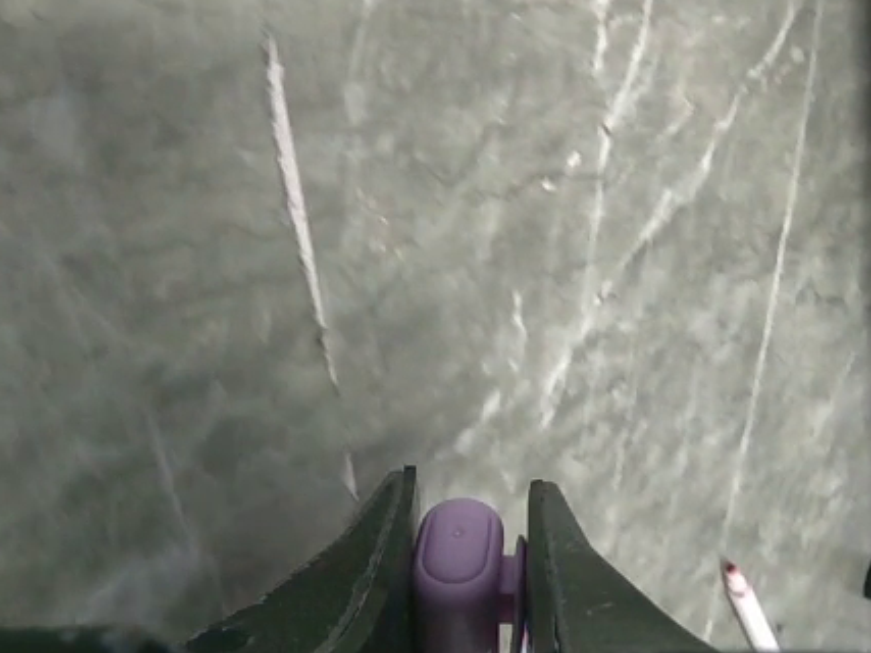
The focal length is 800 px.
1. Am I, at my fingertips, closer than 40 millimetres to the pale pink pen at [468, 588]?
yes
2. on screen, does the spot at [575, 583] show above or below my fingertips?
below
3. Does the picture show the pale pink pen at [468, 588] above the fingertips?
no
